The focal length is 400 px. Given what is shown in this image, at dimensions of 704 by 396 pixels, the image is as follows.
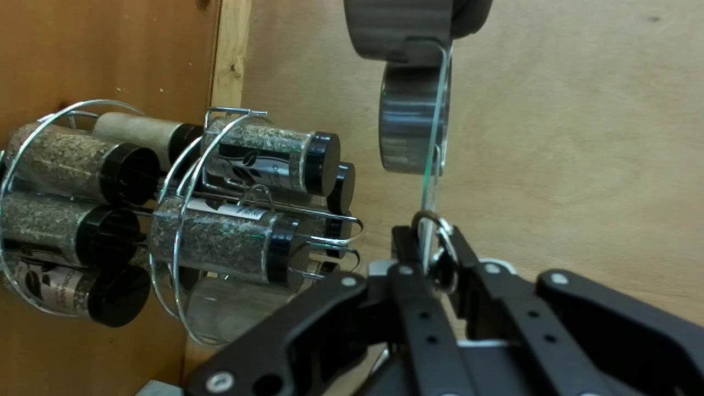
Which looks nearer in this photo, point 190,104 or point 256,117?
point 256,117

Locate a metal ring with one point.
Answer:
(444, 228)

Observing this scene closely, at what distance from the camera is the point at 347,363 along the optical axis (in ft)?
0.38

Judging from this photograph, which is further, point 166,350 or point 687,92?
point 166,350

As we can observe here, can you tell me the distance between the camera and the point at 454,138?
0.49 meters

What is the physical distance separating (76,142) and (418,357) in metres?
0.29

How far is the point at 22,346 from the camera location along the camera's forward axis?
324mm

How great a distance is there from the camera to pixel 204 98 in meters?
0.51

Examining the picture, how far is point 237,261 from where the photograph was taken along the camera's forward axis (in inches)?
9.40

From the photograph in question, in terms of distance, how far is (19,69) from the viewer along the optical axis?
28.5cm

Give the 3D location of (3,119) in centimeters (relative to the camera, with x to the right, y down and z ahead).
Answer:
(-24.3, -5.7, 28.0)

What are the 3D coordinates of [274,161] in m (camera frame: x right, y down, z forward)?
(-0.054, -0.026, 0.270)

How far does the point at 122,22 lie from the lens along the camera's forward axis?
365 millimetres

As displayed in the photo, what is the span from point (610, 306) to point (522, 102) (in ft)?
1.36

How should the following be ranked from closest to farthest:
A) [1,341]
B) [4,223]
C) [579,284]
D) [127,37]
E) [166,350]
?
[579,284] < [4,223] < [1,341] < [127,37] < [166,350]

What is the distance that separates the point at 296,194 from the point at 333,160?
0.123ft

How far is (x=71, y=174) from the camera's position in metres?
0.27

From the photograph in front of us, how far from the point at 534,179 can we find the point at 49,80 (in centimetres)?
48.4
